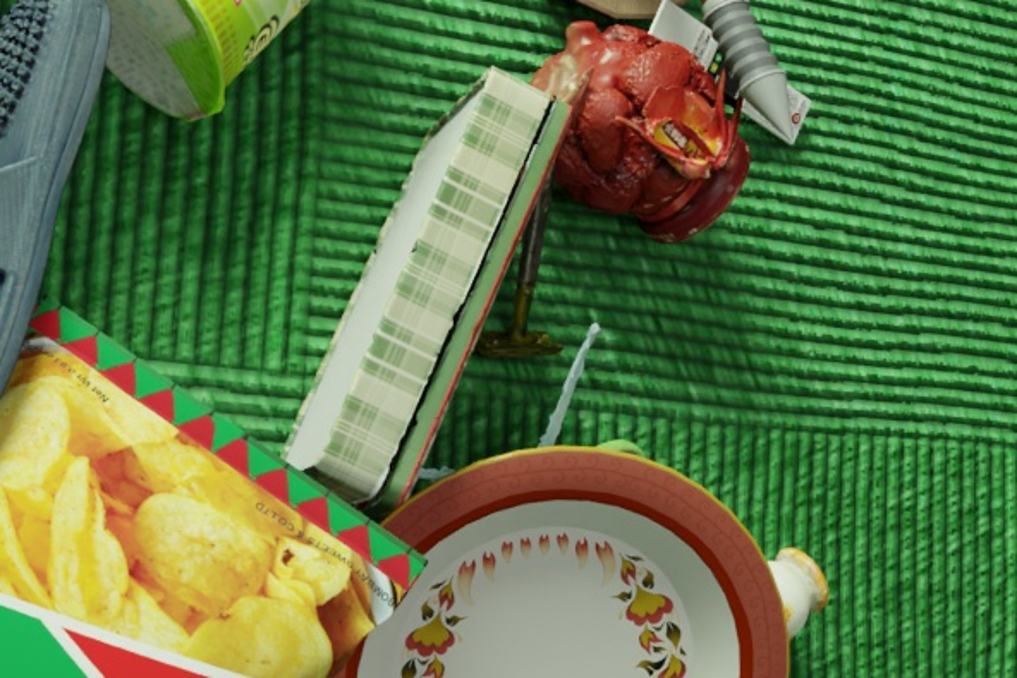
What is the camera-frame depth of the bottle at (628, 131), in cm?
79.2
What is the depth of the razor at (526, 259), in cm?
78.0
